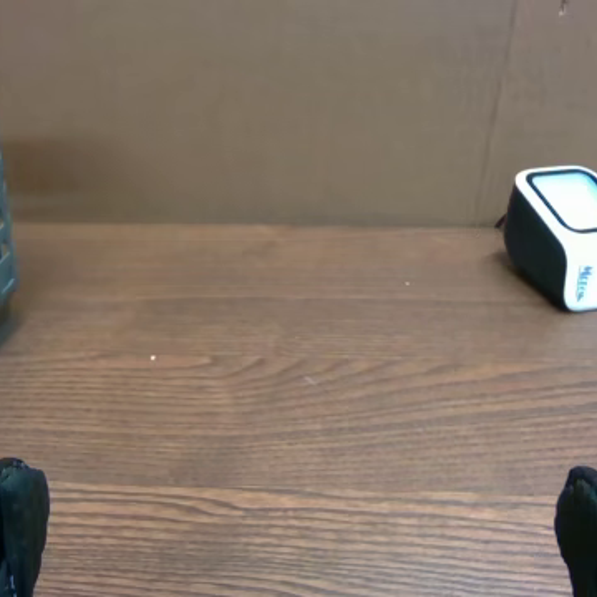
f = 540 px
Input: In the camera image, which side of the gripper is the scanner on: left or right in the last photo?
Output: right
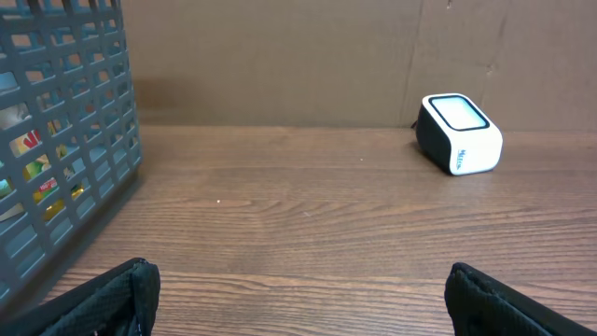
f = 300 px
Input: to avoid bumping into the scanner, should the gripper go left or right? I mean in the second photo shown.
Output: left
